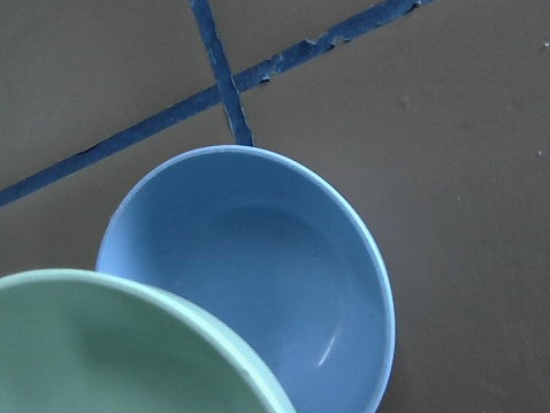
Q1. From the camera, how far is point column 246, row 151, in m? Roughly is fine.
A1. 0.22

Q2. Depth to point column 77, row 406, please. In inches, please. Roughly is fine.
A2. 8

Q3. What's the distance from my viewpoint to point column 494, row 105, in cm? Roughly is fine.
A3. 23

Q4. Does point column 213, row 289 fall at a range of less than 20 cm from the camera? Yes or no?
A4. No

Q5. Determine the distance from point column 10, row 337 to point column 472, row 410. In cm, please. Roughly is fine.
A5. 19

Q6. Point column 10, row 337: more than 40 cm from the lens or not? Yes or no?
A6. No

